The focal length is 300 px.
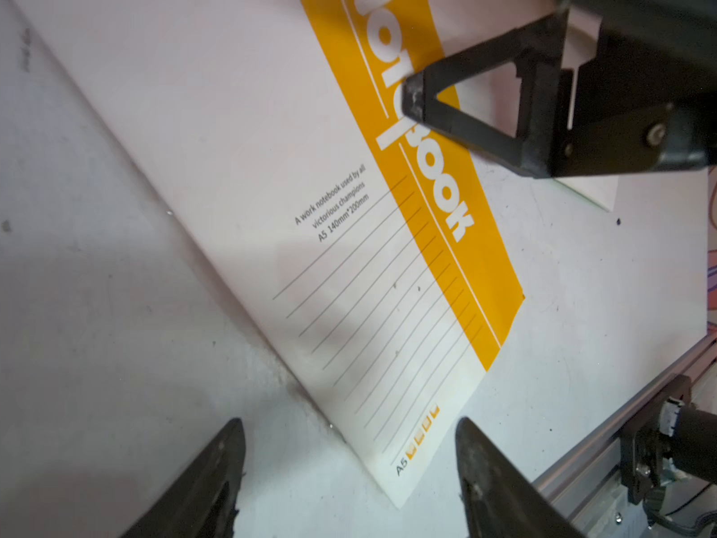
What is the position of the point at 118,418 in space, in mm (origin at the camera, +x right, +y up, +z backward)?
(-70, -41, -86)

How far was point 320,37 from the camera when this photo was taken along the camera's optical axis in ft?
0.376

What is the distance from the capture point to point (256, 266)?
0.105 m

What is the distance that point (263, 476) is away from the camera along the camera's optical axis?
0.110 m

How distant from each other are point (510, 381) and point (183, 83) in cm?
22.0

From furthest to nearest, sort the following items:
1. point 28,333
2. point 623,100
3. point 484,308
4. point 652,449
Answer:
point 652,449
point 484,308
point 623,100
point 28,333

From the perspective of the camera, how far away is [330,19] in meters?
0.117

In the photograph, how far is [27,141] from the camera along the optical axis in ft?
0.237

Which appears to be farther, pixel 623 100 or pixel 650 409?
pixel 650 409

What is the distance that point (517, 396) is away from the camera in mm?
201

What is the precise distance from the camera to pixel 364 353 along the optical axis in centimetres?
13.2

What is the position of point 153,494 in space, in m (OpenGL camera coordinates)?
(-0.064, -0.065, -0.091)

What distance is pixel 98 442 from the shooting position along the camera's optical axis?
83mm

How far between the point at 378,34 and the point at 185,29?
0.078 meters

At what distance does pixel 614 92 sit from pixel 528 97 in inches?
1.24

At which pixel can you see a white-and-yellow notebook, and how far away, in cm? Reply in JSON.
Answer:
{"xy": [358, 262], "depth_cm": 12.9}

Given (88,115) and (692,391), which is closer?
(88,115)

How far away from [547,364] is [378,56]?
0.215m
